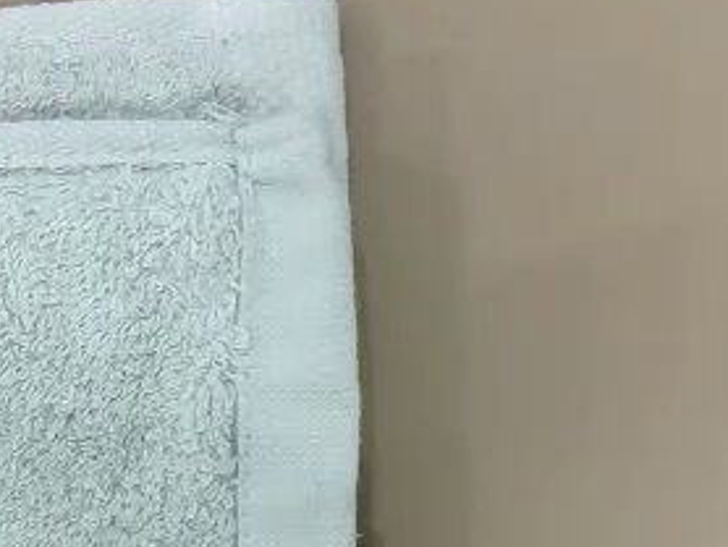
<question>Distance from the spot at pixel <328, 430> to the spot at pixel <346, 9>, in millimeters?</question>
<answer>65 millimetres</answer>
<question>How much distance lies between the spot at pixel <367, 1> and the spot at pixel <200, 498>, point to point, in millimeters?</question>
<answer>82 millimetres</answer>
<question>how far away is the spot at pixel <291, 543> from the camera in this shot
Use millimeters.</question>
<answer>148 millimetres</answer>
<question>distance camera the spot at pixel <346, 9>
Use millimeters.</question>
<answer>143 millimetres</answer>
